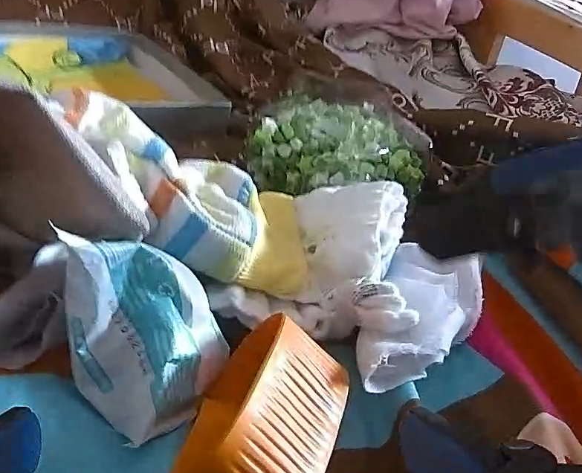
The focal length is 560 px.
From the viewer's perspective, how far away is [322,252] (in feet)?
0.948

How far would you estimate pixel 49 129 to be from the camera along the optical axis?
0.173 m

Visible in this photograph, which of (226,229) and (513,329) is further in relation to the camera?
(513,329)

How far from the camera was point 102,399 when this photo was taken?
188 mm

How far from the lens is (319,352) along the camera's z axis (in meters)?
0.217

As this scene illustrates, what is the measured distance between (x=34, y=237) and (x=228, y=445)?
4.75 inches

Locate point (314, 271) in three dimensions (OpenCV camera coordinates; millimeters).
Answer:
(12, 18, 282)

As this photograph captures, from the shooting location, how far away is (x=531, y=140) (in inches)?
17.56

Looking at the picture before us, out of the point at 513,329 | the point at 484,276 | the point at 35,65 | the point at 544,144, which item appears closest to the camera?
the point at 513,329

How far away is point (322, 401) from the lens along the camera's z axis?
0.654 ft

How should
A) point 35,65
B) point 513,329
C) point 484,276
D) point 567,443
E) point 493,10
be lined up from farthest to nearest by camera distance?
point 493,10 > point 35,65 > point 484,276 > point 513,329 > point 567,443

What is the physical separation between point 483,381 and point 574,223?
13.6cm

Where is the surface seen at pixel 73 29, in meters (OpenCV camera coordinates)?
(-0.241, -0.242, 0.571)

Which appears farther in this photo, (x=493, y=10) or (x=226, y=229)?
(x=493, y=10)

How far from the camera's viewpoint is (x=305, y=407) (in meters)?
0.191

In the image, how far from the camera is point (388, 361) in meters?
0.231

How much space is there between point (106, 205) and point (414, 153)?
0.292m

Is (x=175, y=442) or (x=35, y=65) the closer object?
(x=175, y=442)

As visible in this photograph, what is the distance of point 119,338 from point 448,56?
0.614 metres

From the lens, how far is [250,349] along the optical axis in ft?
0.707

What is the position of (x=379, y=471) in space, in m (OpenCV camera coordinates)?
(0.038, 0.096, 0.213)

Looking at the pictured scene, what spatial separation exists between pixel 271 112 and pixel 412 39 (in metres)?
0.367

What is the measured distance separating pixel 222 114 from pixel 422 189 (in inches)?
6.77
